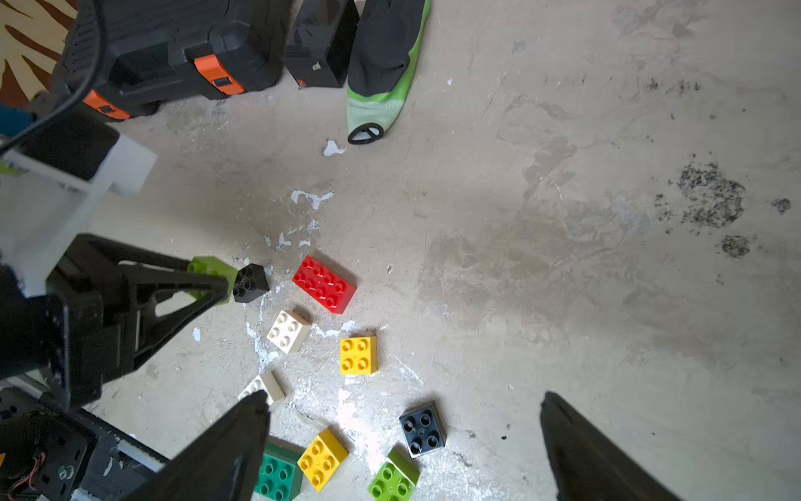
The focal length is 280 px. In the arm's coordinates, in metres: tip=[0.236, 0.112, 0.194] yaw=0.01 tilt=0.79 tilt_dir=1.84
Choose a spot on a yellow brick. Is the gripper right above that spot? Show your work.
Yellow brick: pixel (323, 459)
Going straight down, the gripper lands at: (448, 365)
Offset right in the picture ~ -0.116 m
Offset up in the picture ~ -0.077 m
Picture right, in the arm's axes = (cos(yaw), sin(yaw)) = (cos(0.01), sin(0.01)) = (1.000, 0.010)
Picture up, in the arm's axes = (-sin(yaw), cos(yaw)) = (-0.010, 1.000)
Move = offset right * picture right + offset up * picture up = -0.116 * (1.000, 0.010) + (-0.077) * (-0.010, 1.000) = (-0.115, -0.078) m
New position = tip + move = (0.236, 0.112) + (-0.115, -0.078) = (0.121, 0.034) m
Length of the move = sqrt((-0.115)**2 + (-0.078)**2) = 0.139 m
Lined up (within 0.02 m)? 0.139 >= 0.02, so no
